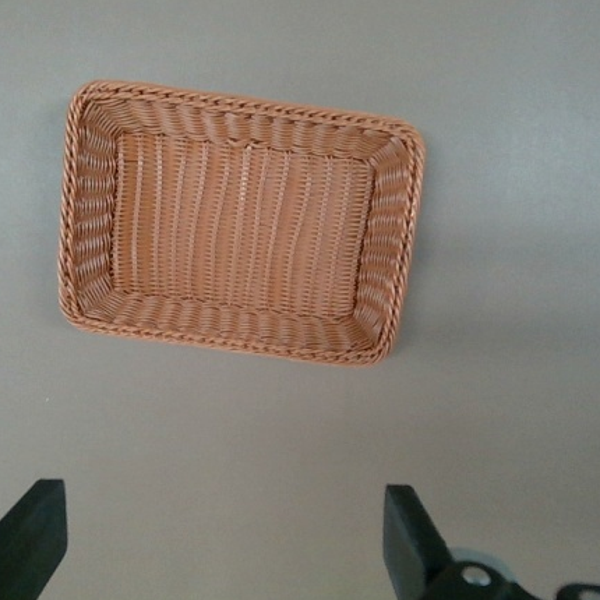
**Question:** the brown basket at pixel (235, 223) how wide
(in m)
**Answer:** About 0.244 metres.

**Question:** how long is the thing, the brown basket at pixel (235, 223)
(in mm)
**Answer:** About 344 millimetres.

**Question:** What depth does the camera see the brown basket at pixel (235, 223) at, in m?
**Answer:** About 0.588 metres.

